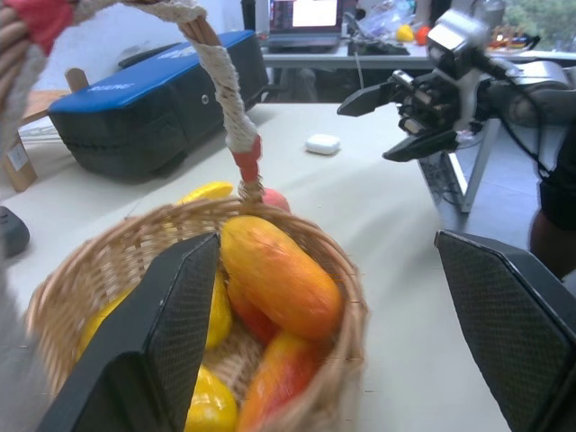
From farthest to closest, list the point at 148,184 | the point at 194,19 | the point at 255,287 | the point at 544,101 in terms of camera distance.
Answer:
the point at 148,184, the point at 544,101, the point at 255,287, the point at 194,19

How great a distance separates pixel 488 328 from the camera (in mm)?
77

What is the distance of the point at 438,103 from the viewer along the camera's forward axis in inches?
13.16

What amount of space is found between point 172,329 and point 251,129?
0.183 meters

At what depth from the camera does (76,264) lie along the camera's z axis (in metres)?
0.228

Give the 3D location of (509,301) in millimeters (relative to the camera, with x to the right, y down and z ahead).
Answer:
(45, 17, 70)

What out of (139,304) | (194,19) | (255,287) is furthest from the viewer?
(255,287)

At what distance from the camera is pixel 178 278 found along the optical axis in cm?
7.1

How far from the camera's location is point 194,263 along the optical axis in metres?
0.081

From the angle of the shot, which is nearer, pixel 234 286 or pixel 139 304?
pixel 139 304

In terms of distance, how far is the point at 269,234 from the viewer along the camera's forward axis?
24.2 cm

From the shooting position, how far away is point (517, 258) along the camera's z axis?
7.3 centimetres

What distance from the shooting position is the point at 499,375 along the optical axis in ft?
0.241

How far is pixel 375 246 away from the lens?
0.392m

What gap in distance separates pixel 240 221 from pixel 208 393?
0.367ft

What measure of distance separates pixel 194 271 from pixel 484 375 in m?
0.069

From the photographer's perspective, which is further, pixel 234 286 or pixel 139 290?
pixel 234 286

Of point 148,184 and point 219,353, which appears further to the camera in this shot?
point 148,184

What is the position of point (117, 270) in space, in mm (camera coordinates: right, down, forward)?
(-126, 40, 266)

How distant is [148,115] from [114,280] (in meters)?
0.278

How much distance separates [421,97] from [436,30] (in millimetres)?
60

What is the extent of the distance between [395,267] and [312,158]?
0.907 ft

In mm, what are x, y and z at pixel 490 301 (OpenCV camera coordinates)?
(45, 18, 76)
